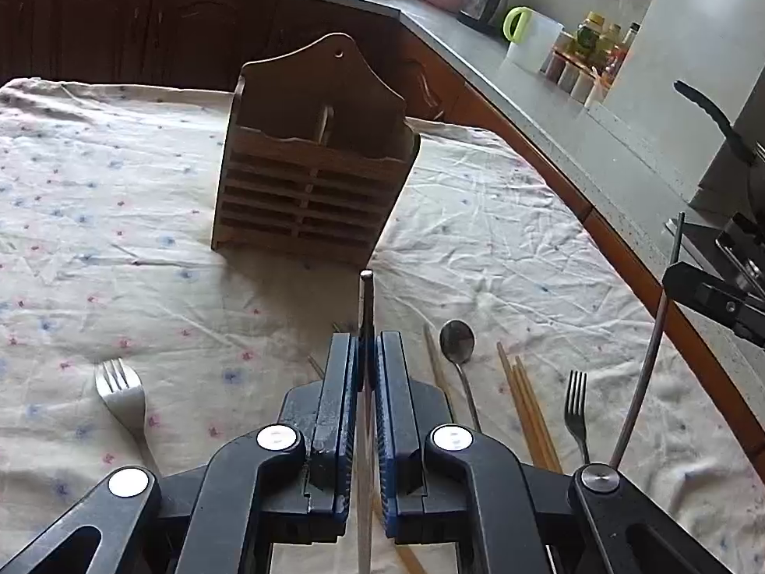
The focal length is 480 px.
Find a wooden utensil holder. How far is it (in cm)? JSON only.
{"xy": [320, 147], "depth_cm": 35.5}
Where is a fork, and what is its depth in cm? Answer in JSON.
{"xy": [576, 396], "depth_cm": 37.9}
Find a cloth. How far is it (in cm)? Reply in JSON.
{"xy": [65, 252], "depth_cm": 33.4}
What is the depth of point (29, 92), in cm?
48.3
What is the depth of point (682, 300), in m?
0.189
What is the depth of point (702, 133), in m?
0.778
